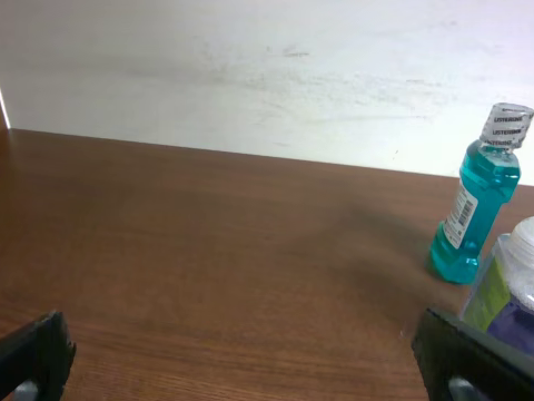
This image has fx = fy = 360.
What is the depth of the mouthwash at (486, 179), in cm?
34.1
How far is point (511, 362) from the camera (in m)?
0.064
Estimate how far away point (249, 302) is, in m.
0.336
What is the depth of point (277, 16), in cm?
52.2
